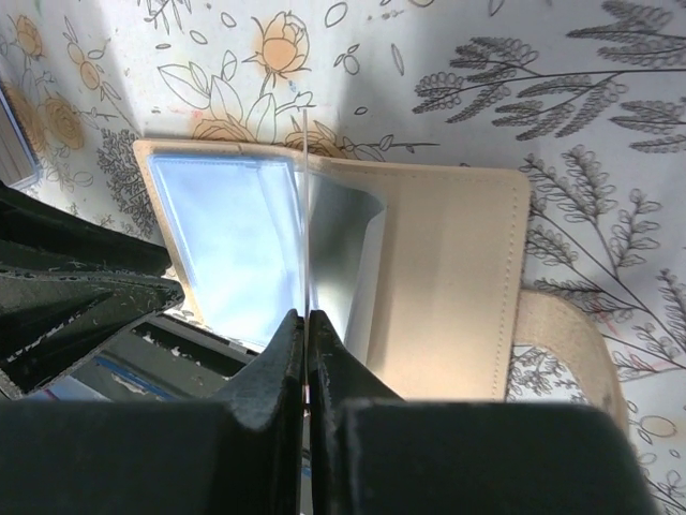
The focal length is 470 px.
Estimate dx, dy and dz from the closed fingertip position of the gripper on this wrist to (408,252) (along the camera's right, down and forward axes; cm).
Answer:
(3.3, -2.2, 0.8)

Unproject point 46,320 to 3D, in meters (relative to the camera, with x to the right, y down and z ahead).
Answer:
(-0.123, 0.026, 0.182)

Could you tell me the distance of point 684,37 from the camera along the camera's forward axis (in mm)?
99

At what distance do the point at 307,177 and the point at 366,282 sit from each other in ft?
0.140

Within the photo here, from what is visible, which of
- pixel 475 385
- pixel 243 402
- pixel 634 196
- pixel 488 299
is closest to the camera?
pixel 243 402

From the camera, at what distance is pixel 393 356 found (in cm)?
18.3

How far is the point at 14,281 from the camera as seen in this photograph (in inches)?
6.52

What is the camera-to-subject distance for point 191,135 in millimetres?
183

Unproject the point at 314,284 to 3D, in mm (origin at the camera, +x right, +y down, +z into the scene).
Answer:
(-11, 11, 181)

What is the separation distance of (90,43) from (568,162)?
0.183m

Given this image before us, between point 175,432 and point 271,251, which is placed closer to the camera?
point 175,432

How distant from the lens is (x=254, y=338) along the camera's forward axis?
230mm

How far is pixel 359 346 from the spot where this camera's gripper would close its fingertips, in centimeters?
4.3

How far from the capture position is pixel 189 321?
0.264 metres

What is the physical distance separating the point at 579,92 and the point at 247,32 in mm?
98

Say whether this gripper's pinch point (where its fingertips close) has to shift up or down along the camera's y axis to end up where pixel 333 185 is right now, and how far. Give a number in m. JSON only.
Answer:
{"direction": "up", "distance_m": 0.044}

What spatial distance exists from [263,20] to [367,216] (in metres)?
0.069

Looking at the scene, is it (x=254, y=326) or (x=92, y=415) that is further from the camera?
(x=254, y=326)

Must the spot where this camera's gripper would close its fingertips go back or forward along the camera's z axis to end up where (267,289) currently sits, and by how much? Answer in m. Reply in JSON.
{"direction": "forward", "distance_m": 0.055}

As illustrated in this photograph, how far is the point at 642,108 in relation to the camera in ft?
0.357

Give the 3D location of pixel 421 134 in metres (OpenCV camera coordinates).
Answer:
(0.023, -0.036, 0.137)

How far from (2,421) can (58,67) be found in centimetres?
22.1

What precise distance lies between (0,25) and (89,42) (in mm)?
64

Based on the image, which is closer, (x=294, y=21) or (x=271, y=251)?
(x=294, y=21)

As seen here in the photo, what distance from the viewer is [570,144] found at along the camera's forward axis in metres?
0.120

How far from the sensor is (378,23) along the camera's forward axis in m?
0.126

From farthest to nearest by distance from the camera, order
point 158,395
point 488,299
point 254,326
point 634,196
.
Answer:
point 158,395
point 254,326
point 488,299
point 634,196
